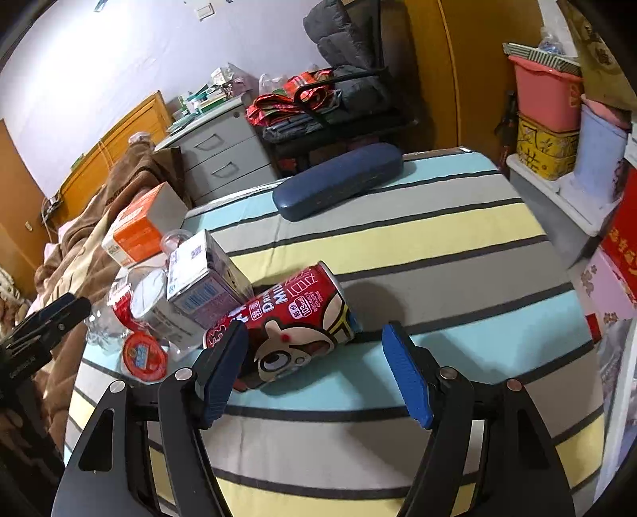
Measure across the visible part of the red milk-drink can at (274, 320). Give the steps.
Actual size ≈ 4.7 cm
Edge pixels: (260, 294), (300, 366)
Apparent size = √((300 − 260)² + (366 − 294)²) = 82 px
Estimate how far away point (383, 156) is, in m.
0.23
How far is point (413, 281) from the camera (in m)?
0.16
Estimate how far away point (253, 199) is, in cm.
30.1
